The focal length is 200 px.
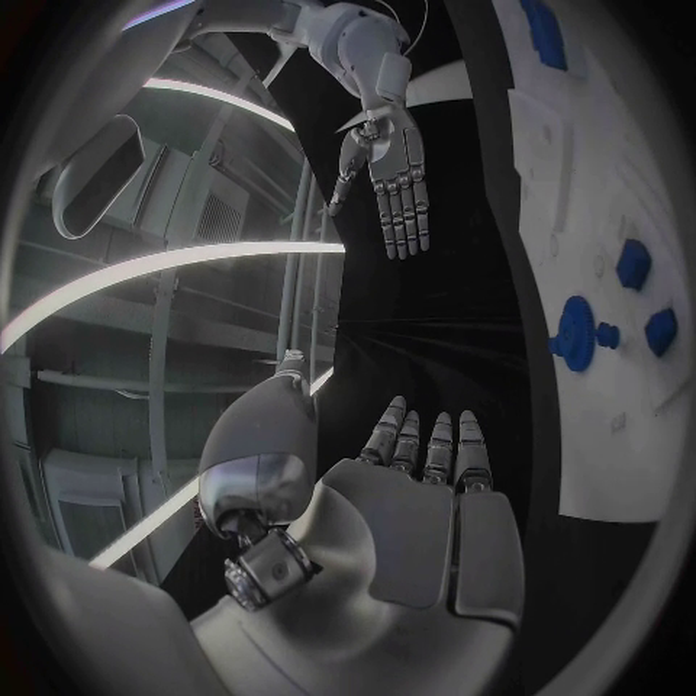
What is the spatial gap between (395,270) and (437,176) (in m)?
0.659

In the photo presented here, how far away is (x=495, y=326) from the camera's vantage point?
0.911m

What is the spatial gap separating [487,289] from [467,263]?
8.40 inches

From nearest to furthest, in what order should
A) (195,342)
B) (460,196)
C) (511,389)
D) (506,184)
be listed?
(506,184)
(511,389)
(460,196)
(195,342)

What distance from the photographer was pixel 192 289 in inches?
68.34

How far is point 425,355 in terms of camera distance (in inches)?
41.77

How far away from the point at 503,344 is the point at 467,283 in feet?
1.318

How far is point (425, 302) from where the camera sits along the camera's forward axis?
125.5cm

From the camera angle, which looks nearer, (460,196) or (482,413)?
(482,413)

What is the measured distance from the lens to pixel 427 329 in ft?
3.828

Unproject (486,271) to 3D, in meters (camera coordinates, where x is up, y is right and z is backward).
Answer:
(0.381, 0.847, -1.014)

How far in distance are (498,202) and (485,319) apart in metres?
0.754

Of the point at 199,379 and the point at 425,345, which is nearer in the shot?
the point at 425,345

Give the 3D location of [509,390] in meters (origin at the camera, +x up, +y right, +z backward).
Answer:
(-0.153, 0.716, -0.703)

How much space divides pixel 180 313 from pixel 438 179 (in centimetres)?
255.9

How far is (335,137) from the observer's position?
40.36 inches

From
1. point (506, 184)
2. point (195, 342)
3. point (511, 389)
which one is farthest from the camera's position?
point (195, 342)

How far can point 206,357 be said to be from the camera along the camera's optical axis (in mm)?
1923

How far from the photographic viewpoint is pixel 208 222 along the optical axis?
5.805ft

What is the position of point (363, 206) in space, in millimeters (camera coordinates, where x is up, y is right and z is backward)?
(918, 105, -1432)

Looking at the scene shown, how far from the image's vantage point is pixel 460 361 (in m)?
0.921

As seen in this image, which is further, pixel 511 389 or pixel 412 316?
pixel 412 316

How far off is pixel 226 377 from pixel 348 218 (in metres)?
2.008
